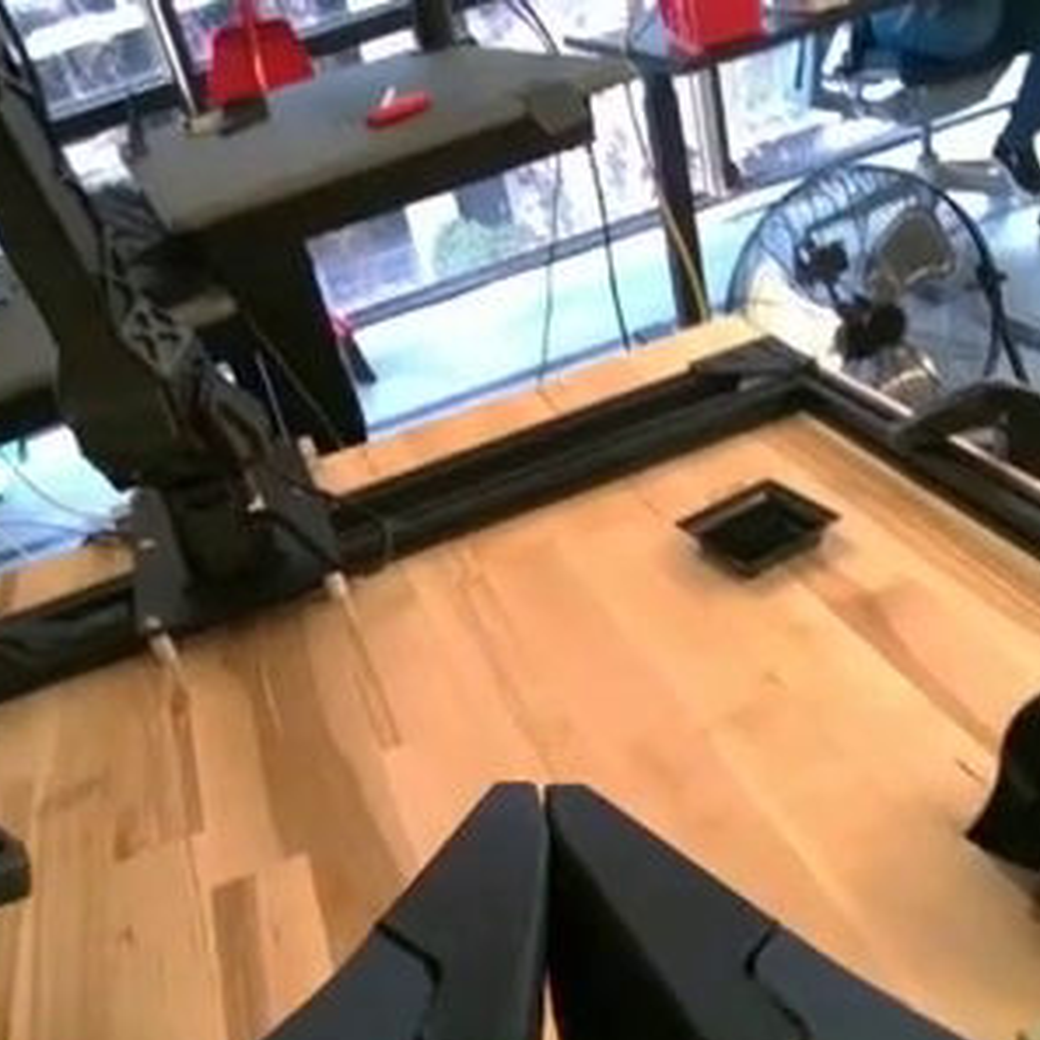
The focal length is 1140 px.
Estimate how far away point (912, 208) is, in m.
2.076
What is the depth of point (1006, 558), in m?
0.534
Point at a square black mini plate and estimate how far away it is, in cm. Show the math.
Position in the image: (761, 527)
Edge pixels: (709, 552), (813, 501)
Span in pixels = sqrt((813 - 709)**2 + (552 - 501)**2) = 116 px
Real span ~ 6.3 cm
Depth = focal length * real span / span in pixels = 1140 * 6.3 / 116 = 61.9 cm
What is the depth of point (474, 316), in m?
3.447
